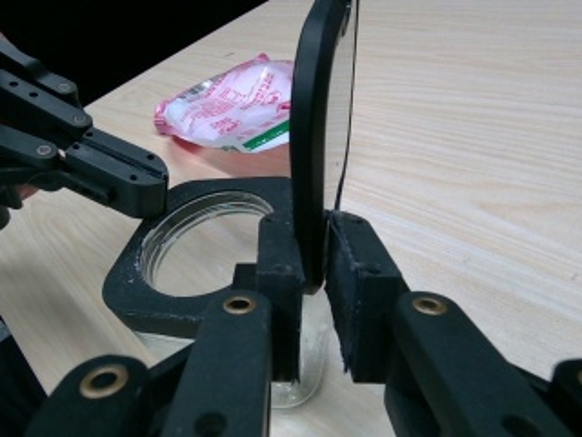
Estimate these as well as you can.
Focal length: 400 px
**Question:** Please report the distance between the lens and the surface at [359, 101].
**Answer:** 36.8cm

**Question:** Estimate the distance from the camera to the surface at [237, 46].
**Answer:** 55.2cm

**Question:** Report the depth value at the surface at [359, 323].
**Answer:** 7.6cm

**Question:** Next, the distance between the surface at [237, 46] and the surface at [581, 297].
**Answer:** 50.4cm

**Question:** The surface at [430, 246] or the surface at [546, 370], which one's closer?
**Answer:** The surface at [546, 370]

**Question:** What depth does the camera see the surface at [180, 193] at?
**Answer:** 17.7cm

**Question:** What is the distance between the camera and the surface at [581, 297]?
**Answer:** 19.2cm

